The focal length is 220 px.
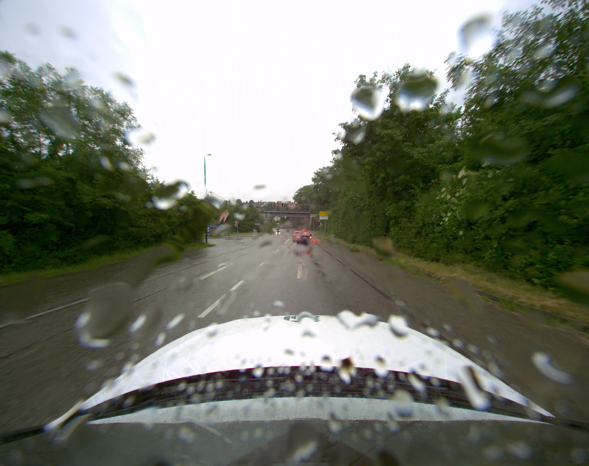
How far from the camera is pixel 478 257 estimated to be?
684cm

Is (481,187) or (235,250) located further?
(235,250)

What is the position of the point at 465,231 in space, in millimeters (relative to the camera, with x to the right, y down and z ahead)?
(5311, -13, 7004)

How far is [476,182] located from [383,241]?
786 cm

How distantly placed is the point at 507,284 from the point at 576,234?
1563 mm

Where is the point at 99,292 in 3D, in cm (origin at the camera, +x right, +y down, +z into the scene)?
(-518, 157, 573)

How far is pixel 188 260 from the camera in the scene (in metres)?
12.1

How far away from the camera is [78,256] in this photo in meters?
11.4

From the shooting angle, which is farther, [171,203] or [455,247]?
[171,203]

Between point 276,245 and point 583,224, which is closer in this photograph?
point 583,224

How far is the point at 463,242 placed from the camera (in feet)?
23.2

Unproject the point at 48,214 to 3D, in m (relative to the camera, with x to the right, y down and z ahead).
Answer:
(-10.39, -0.73, 9.17)

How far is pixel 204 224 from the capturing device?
23169mm

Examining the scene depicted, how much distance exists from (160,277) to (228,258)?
5506 mm

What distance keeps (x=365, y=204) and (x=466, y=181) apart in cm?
984

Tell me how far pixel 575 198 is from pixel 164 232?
23.1m

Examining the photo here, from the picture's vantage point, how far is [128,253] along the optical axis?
13.6m

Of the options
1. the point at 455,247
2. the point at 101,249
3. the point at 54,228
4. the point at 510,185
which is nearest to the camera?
the point at 510,185

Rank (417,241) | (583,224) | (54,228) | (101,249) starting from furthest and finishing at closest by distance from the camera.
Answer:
(101,249) > (54,228) > (417,241) > (583,224)

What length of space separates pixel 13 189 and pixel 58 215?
153 cm

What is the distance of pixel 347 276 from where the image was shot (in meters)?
7.39

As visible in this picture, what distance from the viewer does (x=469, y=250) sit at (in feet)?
23.6

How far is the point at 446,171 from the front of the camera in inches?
322
